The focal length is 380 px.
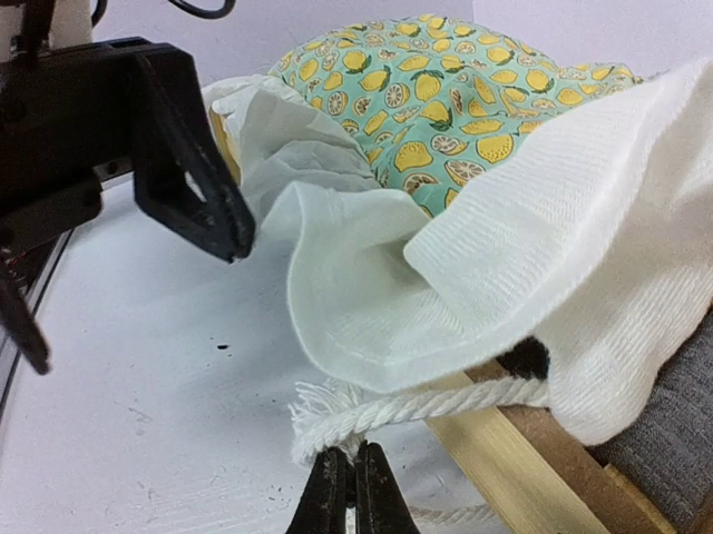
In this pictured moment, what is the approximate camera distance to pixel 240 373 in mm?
225

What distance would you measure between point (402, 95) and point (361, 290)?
214mm

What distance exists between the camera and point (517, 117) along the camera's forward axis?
200 millimetres

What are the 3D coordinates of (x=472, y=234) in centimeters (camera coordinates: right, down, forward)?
(2.4, -0.6, 7.0)

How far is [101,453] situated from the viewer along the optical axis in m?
0.181

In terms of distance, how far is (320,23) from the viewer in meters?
0.553

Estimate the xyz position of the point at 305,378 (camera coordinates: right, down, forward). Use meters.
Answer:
(-0.025, 0.064, 0.215)

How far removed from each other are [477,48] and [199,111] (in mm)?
316

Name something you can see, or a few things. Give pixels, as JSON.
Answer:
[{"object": "white cord", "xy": [423, 406]}]

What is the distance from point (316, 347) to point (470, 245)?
0.040 meters

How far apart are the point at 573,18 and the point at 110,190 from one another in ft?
2.605

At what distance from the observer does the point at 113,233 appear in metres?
0.417

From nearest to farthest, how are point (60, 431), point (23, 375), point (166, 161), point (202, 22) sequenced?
point (166, 161) < point (60, 431) < point (23, 375) < point (202, 22)

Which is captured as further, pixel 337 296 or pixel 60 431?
pixel 60 431

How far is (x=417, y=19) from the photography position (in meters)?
0.386

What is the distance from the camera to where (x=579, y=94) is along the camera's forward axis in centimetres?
26.0

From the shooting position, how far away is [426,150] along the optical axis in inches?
7.12

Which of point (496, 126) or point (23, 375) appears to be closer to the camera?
point (496, 126)
